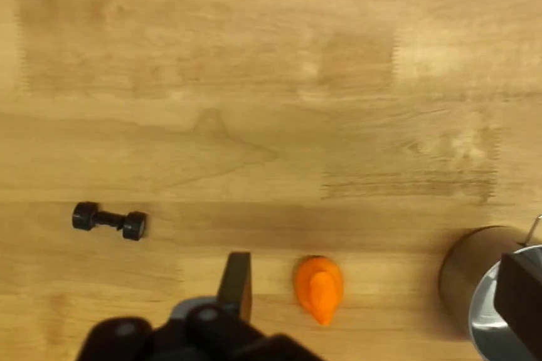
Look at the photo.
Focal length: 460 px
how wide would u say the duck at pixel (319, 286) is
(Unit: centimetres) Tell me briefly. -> The physical width of the duck at pixel (319, 286) comes out to 3.8 cm.
